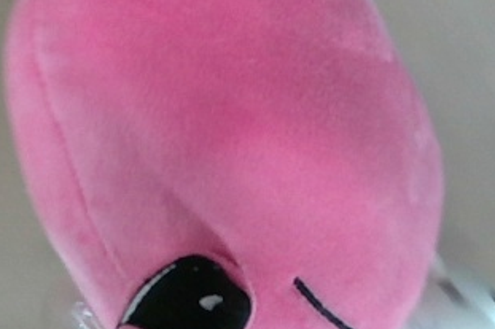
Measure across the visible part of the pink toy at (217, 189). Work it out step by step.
True span ≈ 12.9 cm
Edge pixels: (56, 246), (426, 117)
Span in the image = √((426 − 56)² + (246 − 117)²) = 392 px
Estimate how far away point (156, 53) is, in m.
0.18
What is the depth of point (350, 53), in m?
0.20
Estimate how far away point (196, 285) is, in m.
0.14
